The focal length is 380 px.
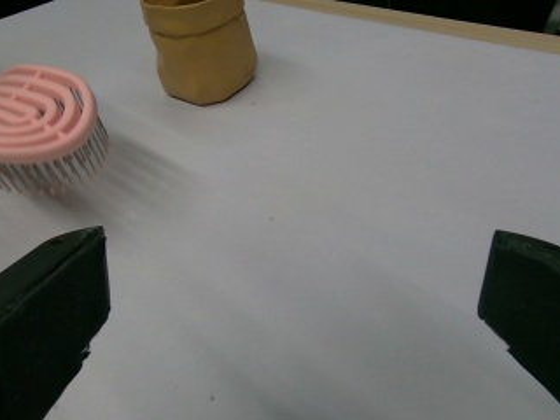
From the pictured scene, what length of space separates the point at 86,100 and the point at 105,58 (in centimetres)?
22.3

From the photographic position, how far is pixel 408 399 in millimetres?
149

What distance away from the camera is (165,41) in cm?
27.3

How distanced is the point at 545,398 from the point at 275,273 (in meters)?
0.117

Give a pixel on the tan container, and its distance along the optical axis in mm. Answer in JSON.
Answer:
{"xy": [202, 46], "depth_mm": 271}

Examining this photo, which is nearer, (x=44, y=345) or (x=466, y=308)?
(x=44, y=345)

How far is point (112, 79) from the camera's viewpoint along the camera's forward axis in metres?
0.351

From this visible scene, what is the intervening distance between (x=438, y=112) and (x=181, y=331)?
0.231 metres

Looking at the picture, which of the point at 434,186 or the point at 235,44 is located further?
the point at 235,44

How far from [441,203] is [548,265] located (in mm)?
151

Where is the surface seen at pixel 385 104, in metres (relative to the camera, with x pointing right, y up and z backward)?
(0.079, 0.080, -0.293)

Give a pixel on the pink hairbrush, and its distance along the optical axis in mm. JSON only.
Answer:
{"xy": [16, 118], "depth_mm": 189}

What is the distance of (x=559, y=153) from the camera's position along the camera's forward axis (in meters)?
0.243

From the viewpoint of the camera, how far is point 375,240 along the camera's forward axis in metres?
0.203

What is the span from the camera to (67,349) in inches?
2.64

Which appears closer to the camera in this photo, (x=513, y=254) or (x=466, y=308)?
(x=513, y=254)

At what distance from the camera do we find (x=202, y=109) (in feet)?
0.996

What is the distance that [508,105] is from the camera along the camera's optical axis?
0.926 feet

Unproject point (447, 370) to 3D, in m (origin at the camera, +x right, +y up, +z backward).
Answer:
(0.067, -0.064, -0.156)
